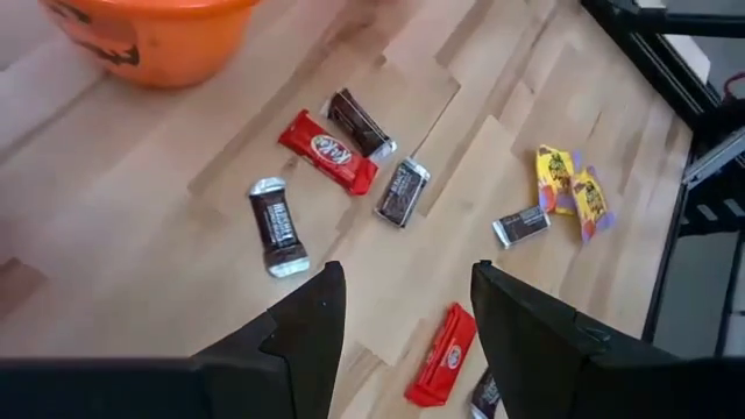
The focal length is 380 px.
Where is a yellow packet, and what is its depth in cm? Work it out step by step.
Pixel: (557, 162)
Edge pixels: (558, 150), (558, 212)
Size in pixels = 212 - 150 = 62 px
Real size: about 7.3 cm
Depth = focal length * real size / size in pixels = 380 * 7.3 / 62 = 44.7 cm
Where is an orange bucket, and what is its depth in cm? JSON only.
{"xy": [164, 42], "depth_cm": 20.2}
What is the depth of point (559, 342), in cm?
6.4
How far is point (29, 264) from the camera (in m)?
0.234
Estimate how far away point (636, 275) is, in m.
0.473
